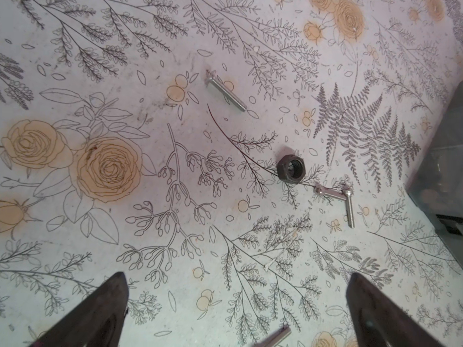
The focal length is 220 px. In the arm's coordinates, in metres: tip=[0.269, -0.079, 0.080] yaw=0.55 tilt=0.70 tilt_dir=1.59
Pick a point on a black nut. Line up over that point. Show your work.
Black nut: at (291, 166)
Spot straight below the gripper: (200, 240)
Error right in the picture: about 0.076 m
Error up in the picture: about 0.051 m
Picture right, in the arm's axes = (cos(yaw), sin(yaw)) = (cos(0.55), sin(0.55)) = (0.853, 0.523)
Picture up, in the arm's axes = (-sin(yaw), cos(yaw)) = (-0.523, 0.853)
Move = error right * picture right + error up * picture up = 0.076 * (0.853, 0.523) + 0.051 * (-0.523, 0.853) = (0.038, 0.083) m
Target = tip + move = (0.269, -0.079) + (0.038, 0.083) = (0.307, 0.004) m
Distance to move = sqrt(0.038^2 + 0.083^2) = 0.091 m
Lined up to begin with (within 0.02 m)? 0.091 >= 0.02, so no
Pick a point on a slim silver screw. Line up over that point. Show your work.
Slim silver screw: at (213, 79)
Spot straight below the gripper: (200, 240)
Error right in the picture: about 0.004 m
Error up in the picture: about 0.110 m
Picture right, in the arm's axes = (cos(yaw), sin(yaw)) = (cos(0.55), sin(0.55)) = (0.853, 0.523)
Picture up, in the arm's axes = (-sin(yaw), cos(yaw)) = (-0.523, 0.853)
Move = error right * picture right + error up * picture up = 0.004 * (0.853, 0.523) + 0.110 * (-0.523, 0.853) = (-0.054, 0.096) m
Target = tip + move = (0.269, -0.079) + (-0.054, 0.096) = (0.215, 0.017) m
Distance to move = sqrt((-0.054)^2 + 0.096^2) = 0.110 m
Lined up to begin with (within 0.02 m)? 0.110 >= 0.02, so no
